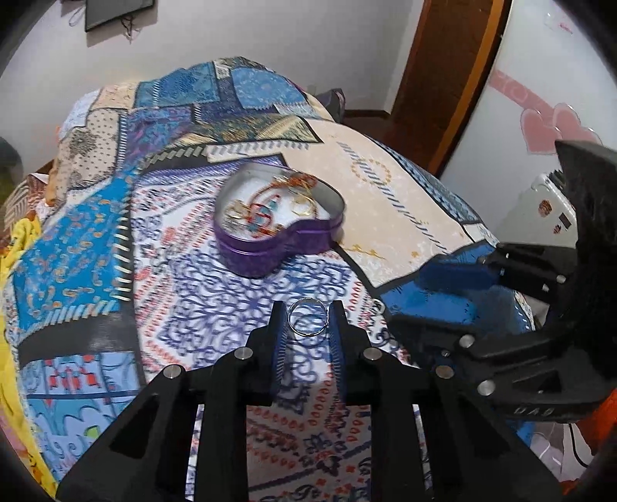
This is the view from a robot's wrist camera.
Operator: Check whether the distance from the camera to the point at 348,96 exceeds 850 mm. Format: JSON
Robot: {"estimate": true}
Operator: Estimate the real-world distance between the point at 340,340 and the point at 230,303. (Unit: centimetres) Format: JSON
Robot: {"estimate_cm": 8.5}
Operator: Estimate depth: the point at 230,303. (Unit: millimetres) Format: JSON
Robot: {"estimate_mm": 145}
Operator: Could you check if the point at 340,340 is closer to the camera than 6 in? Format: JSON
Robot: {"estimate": true}
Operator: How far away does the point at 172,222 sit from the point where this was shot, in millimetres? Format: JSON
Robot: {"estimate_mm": 180}
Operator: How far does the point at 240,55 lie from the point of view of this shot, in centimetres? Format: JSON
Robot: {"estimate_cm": 102.1}
